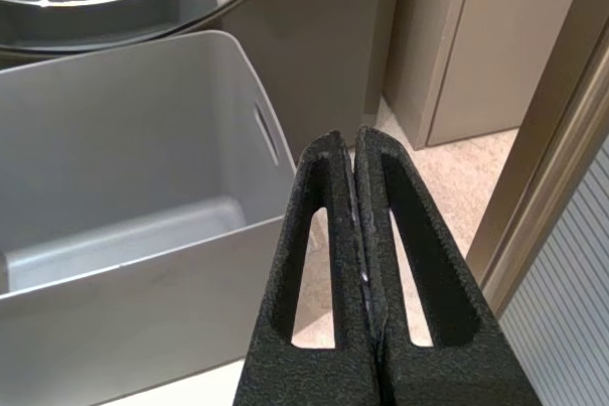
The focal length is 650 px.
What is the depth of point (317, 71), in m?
0.79
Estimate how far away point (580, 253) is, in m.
0.47
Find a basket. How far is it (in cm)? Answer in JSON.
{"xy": [52, 350], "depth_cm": 58.6}
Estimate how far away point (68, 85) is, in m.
0.67
